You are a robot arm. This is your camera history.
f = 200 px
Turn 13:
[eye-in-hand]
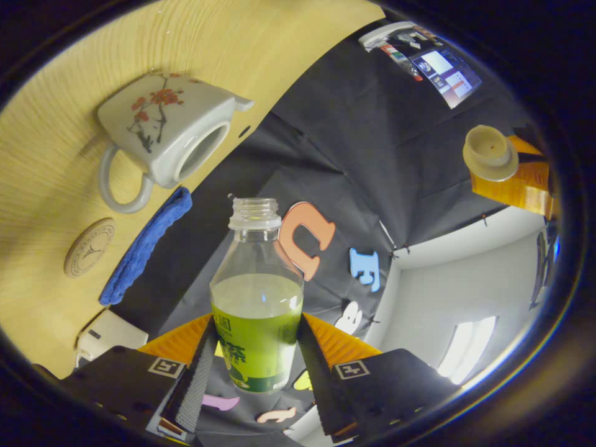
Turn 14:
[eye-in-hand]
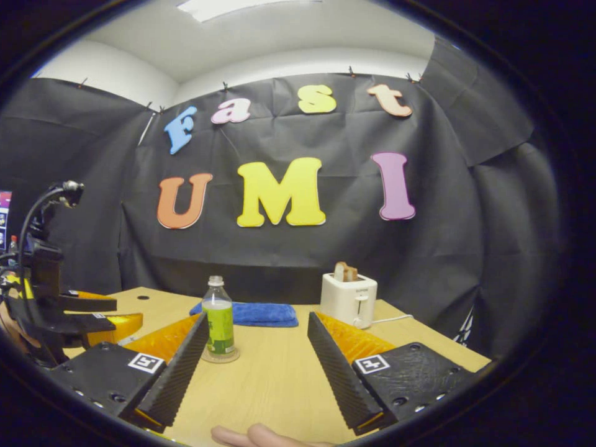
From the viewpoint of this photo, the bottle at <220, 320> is 330 mm away.
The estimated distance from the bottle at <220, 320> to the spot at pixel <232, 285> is 498 mm.
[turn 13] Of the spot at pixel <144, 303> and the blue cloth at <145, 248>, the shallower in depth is the blue cloth at <145, 248>.
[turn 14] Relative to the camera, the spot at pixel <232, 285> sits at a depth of 802 mm.
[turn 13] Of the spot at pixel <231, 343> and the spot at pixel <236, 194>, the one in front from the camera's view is the spot at pixel <231, 343>.
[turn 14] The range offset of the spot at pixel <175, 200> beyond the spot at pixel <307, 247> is 175 mm.
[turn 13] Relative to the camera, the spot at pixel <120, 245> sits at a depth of 277 mm.
